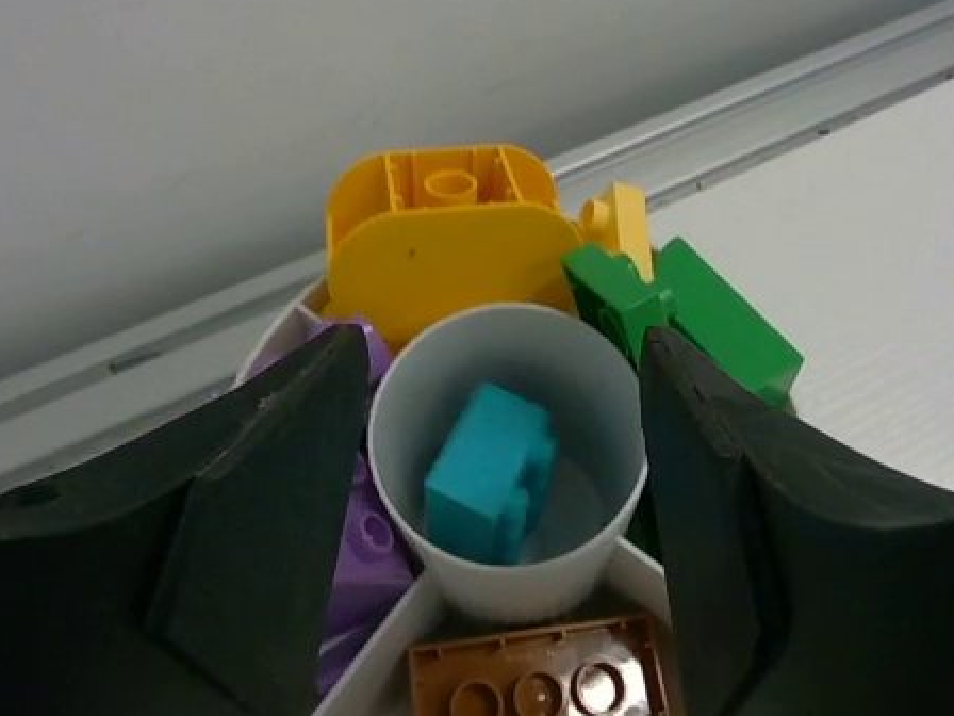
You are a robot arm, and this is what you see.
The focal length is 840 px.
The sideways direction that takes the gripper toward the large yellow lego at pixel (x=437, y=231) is left.
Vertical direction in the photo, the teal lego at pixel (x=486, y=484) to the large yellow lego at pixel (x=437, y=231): up.
